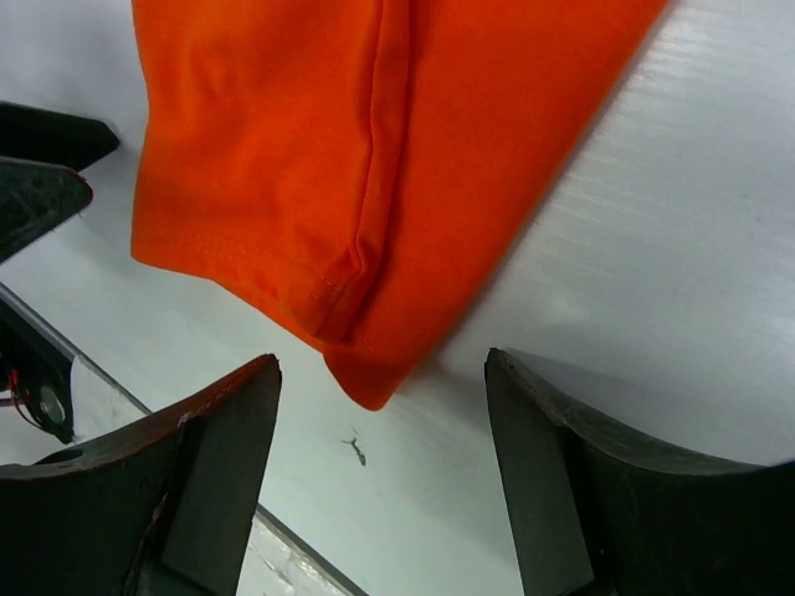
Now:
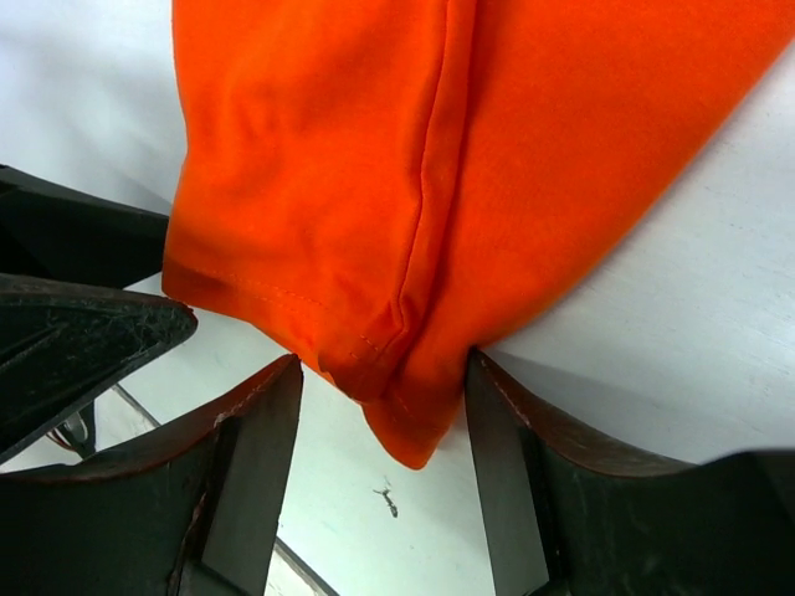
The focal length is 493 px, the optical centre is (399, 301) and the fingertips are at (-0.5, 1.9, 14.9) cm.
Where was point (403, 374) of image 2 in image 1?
[366, 320]
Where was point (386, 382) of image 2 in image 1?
[347, 325]
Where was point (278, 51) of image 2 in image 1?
[232, 9]
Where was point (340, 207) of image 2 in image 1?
[298, 158]
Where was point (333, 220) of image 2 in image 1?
[291, 172]
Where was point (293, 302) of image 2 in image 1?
[258, 257]
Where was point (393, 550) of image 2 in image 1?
[362, 498]
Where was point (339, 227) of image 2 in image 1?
[297, 179]
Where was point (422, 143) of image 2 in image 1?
[369, 87]
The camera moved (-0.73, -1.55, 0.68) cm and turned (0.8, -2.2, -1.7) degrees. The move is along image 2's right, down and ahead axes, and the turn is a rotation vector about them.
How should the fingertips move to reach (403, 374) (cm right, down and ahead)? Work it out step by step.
Same point in image 1: (366, 320)
Lens distortion: small
Without the rotation = (366, 320) rotated by (-0.8, 2.2, 1.7) degrees = (384, 326)
Parallax in y = 326 - 374 = -48 px
Pixels from centre = 326 - 301 = 25 px
Depth = (focal length · move down - pixels from centre · move ahead) / parallax = (493 · (-1.55) - 25 · 0.68) / (-48) = (-764.15 - 17) / (-48) = -781.15 / (-48) = 16.3 cm
Right of the camera = (x - centre x) · depth / focal length = (403 - 399) · 16.3 / 493 = 0.1 cm
Down from the camera = (y - centre y) · depth / focal length = (374 - 301) · 16.3 / 493 = 2.4 cm
From the fingertips = (right, down, depth) - fingertips = (0.1, 2.4, 16.3) - (-0.5, 1.9, 14.9) = (0.6, 0.5, 1.4) cm
Is that point where the fingertips would close? maybe
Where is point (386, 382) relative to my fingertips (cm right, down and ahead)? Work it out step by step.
Same point in image 1: (347, 325)
Lens distortion: small
Without the rotation = (347, 325) rotated by (-0.8, 2.2, 1.7) degrees = (365, 331)
Parallax in y = 331 - 382 = -51 px
Pixels from centre = 331 - 301 = 30 px
Depth = (focal length · move down - pixels from centre · move ahead) / parallax = (493 · (-1.55) - 30 · 0.68) / (-51) = (-764.15 - 20.4) / (-51) = -784.55 / (-51) = 15.4 cm
Right of the camera = (x - centre x) · depth / focal length = (386 - 399) · 15.4 / 493 = -0.4 cm
Down from the camera = (y - centre y) · depth / focal length = (382 - 301) · 15.4 / 493 = 2.5 cm
From the fingertips = (right, down, depth) - fingertips = (-0.4, 2.5, 15.4) - (-0.5, 1.9, 14.9) = (0.1, 0.6, 0.5) cm
Is that point where the fingertips would close? yes
